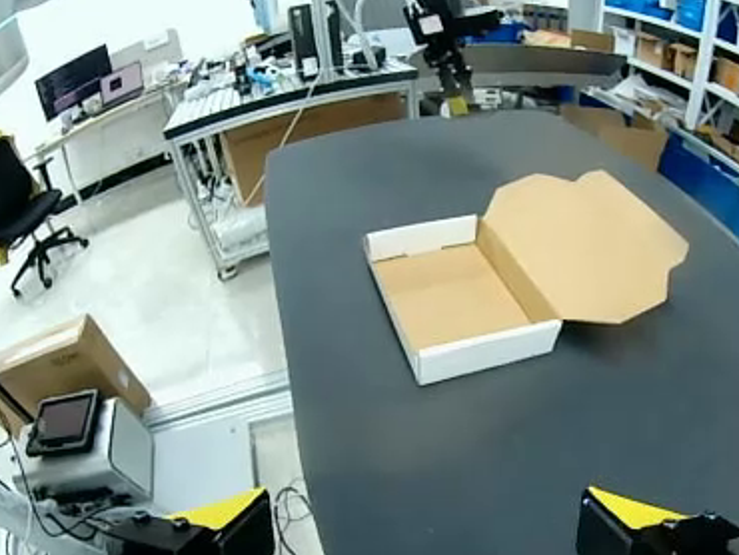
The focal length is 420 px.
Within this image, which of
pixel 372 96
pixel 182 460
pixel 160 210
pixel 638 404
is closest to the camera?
pixel 638 404

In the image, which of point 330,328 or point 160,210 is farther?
point 160,210

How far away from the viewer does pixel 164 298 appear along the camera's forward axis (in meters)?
1.822

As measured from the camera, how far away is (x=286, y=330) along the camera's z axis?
449 millimetres

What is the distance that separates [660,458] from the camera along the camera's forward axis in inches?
10.73

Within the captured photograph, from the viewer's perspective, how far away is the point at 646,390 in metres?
0.327

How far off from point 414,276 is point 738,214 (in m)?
2.357

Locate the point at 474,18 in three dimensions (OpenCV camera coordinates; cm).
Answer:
(12.0, -34.7, 46.6)

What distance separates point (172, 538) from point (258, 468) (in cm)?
117.0

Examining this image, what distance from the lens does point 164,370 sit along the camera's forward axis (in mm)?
1466

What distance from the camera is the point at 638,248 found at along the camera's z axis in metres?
0.384

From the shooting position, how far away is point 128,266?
2130 millimetres

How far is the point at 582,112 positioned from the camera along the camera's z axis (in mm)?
2103

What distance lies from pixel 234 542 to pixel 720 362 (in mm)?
485

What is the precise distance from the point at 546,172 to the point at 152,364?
1.521 m

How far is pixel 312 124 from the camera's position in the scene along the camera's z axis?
1.697 m

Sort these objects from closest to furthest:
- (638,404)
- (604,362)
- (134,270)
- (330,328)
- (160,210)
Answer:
1. (638,404)
2. (604,362)
3. (330,328)
4. (134,270)
5. (160,210)

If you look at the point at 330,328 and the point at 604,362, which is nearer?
the point at 604,362

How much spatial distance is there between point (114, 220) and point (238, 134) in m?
1.707

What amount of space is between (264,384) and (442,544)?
45.08 inches

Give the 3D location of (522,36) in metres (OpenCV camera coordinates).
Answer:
(0.849, -1.522, 2.162)

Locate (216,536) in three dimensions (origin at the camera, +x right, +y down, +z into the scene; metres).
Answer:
(-0.037, 0.056, 0.078)

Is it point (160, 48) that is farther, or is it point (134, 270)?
point (160, 48)
